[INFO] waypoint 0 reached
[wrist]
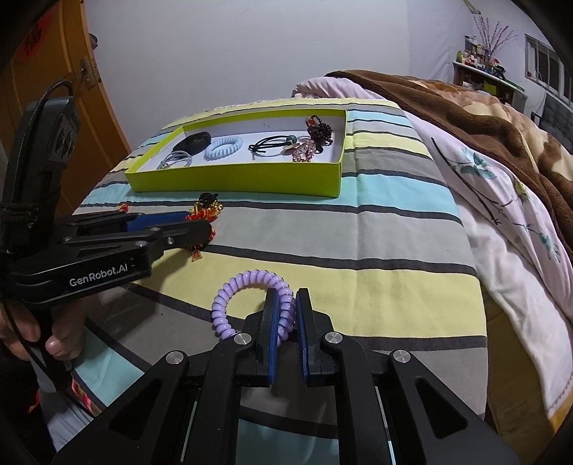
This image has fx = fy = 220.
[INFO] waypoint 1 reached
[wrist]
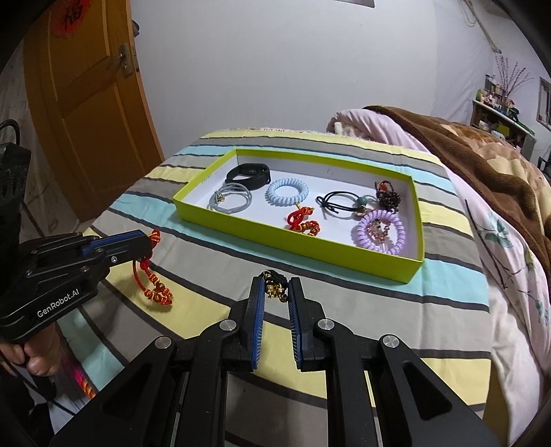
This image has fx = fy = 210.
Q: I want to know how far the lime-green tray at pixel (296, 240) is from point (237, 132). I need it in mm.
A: About 406 mm.
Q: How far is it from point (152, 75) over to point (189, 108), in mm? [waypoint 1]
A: About 356 mm.
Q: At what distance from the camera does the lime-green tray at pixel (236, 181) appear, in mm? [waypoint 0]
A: About 197 mm.
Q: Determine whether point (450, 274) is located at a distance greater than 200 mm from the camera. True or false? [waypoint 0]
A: False.
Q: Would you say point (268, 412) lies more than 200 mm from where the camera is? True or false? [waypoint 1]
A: False.
